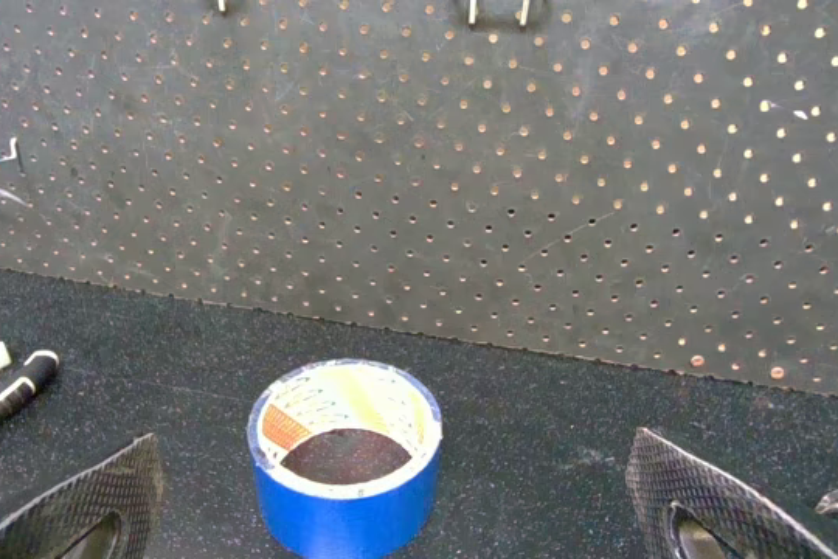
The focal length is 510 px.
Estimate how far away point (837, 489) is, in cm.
26.9
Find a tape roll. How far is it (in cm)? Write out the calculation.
Pixel: (359, 519)
Endpoints: (253, 458), (438, 458)
Apparent size = 438 − 253 = 185 px
Physical size ≈ 8.3 cm
Distance = focal length × physical size ÷ apparent size = 510 × 8.3 ÷ 185 = 22.9 cm
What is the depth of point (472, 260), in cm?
35.0
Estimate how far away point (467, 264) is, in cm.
35.2
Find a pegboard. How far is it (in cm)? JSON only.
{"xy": [582, 185], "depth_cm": 31.3}
